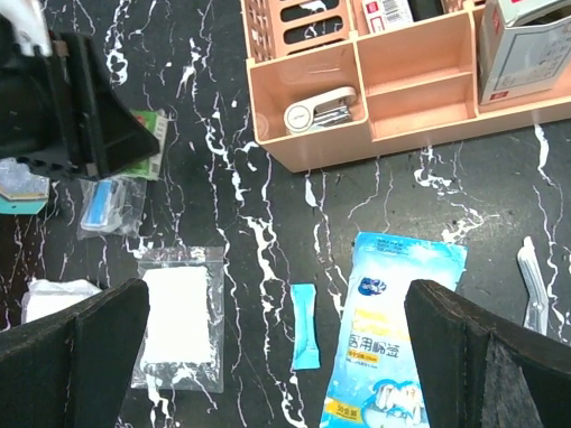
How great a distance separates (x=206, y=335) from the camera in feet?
1.344

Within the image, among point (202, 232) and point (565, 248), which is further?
point (202, 232)

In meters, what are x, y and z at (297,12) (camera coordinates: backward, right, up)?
(-0.436, 0.012, 0.195)

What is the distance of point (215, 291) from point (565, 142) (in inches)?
12.88

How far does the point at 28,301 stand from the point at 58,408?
0.431 meters

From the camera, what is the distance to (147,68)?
0.479m

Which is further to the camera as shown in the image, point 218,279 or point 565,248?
point 218,279

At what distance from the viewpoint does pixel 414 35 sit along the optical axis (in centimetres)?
32.2

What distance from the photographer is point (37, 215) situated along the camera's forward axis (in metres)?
0.491

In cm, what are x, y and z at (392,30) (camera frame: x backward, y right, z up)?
(-31.5, 7.5, 12.9)

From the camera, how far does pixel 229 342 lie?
40.6cm

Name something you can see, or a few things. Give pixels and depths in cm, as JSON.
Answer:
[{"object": "thin teal sachet", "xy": [303, 325], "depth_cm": 38.4}, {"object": "opened grey carton", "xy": [541, 19], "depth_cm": 25.4}, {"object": "blue pouch", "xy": [396, 345], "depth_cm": 35.0}, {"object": "pink rack", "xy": [412, 132], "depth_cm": 34.7}]

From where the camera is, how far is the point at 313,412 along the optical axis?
37.4 cm

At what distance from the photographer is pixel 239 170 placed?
0.430 metres

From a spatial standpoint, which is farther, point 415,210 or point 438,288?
point 415,210

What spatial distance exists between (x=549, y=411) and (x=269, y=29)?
0.418 m

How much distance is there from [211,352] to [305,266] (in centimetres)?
12.0

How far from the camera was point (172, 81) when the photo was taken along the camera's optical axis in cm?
46.7
